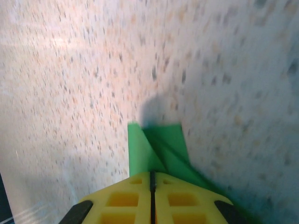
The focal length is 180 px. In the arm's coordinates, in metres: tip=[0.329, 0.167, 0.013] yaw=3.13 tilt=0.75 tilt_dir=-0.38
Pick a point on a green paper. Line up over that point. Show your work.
Green paper: pixel (159, 147)
Where the gripper would land: (159, 177)
Error right in the image ≈ 0.003 m
Error up in the image ≈ 0.019 m
Image right, in the arm's axes = (cos(yaw), sin(yaw)) = (cos(3.13), sin(3.13)) = (-1.000, 0.012)
Image up, in the arm's axes = (-sin(yaw), cos(yaw)) = (-0.012, -1.000)
Move = error right * image right + error up * image up = 0.003 * (-1.000, 0.012) + 0.019 * (-0.012, -1.000) = (-0.003, -0.019) m
Goal = tip + move = (0.329, 0.167) + (-0.003, -0.019) = (0.326, 0.148) m
Distance to move = sqrt((-0.003)^2 + (-0.019)^2) = 0.019 m
Lined up before moving (within 0.02 m)? 0.019 < 0.02, so yes
